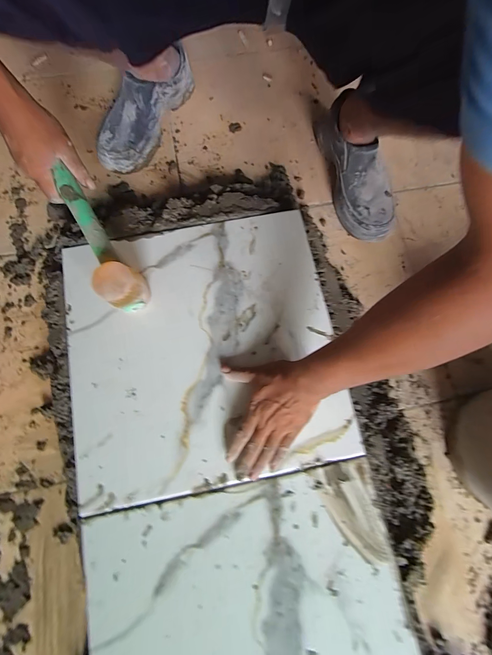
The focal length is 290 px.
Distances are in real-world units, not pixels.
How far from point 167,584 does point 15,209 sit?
0.67m

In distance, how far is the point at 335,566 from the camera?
0.38 metres

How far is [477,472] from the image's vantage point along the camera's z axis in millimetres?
404

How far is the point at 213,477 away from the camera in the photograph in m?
0.40

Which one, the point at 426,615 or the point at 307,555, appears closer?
the point at 307,555

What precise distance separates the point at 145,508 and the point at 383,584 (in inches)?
12.80

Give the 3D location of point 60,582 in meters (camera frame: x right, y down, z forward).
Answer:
(-0.273, 0.376, 0.425)

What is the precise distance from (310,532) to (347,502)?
0.06 m

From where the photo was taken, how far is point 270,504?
39.2 centimetres

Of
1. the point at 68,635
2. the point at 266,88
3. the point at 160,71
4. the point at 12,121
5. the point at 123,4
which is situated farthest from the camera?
the point at 266,88

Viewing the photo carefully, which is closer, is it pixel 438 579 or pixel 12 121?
pixel 12 121

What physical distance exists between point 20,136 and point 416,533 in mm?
757

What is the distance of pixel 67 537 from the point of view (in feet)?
1.42

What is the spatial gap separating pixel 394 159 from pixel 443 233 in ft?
0.62

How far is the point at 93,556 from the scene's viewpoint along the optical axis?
0.38m

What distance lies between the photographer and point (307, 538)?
0.38 m

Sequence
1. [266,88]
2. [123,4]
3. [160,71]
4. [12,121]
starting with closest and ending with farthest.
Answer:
[123,4]
[12,121]
[160,71]
[266,88]

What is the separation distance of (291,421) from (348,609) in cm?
24.7

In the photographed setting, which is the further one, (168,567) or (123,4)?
(168,567)

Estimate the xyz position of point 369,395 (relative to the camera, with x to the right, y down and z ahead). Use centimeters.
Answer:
(20.0, 11.0, 46.9)

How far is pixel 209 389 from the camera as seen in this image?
0.42 m

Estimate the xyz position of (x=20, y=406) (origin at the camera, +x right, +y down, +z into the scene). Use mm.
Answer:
(-368, 129, 471)

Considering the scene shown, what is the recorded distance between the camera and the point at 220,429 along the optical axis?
0.41 m
